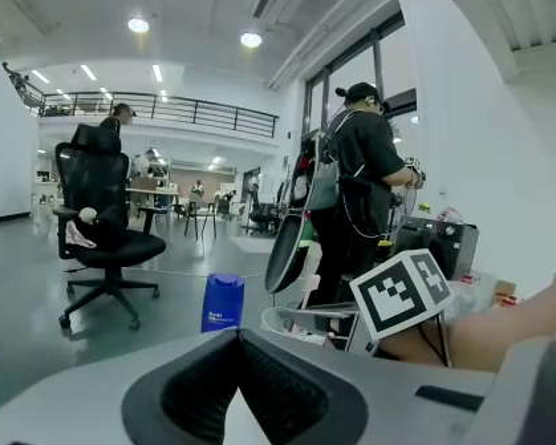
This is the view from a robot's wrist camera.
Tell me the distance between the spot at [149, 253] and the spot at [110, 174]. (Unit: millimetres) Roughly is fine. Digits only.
660

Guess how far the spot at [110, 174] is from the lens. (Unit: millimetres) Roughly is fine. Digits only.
1053

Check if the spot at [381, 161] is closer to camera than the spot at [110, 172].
yep

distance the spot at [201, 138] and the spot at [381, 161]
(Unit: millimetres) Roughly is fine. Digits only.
5712

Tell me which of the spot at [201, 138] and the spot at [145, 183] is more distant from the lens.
spot at [201, 138]

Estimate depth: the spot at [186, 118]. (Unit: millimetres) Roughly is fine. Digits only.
5342

